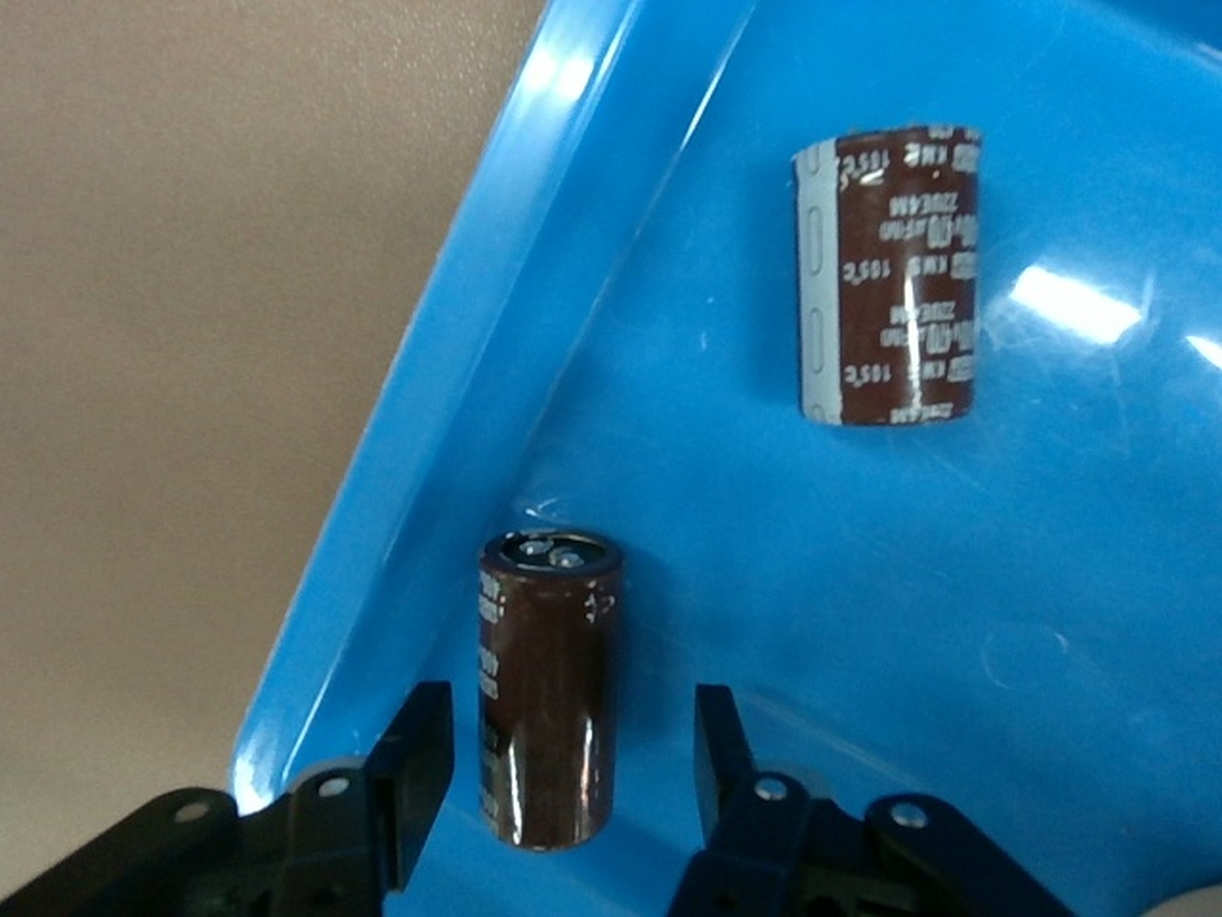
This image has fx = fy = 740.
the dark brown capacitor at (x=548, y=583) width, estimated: 1.0 inches
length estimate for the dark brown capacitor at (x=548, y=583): 2.6 inches
